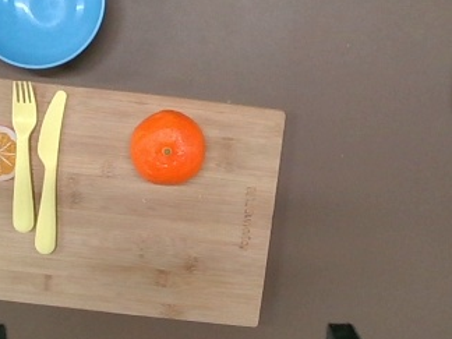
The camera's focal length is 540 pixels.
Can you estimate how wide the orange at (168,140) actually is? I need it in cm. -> Roughly 7.1 cm.
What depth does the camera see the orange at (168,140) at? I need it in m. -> The orange at (168,140) sits about 0.512 m away.
